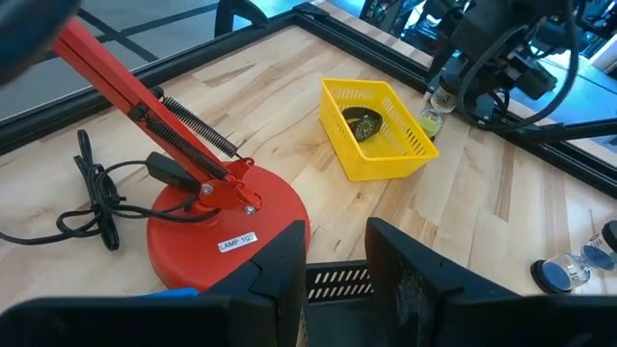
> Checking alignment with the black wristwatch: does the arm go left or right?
right
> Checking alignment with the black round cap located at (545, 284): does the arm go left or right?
right
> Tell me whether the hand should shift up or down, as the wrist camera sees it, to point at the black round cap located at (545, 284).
down
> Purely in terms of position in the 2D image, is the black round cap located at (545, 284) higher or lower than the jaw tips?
lower
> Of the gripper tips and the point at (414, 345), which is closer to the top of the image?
the gripper tips
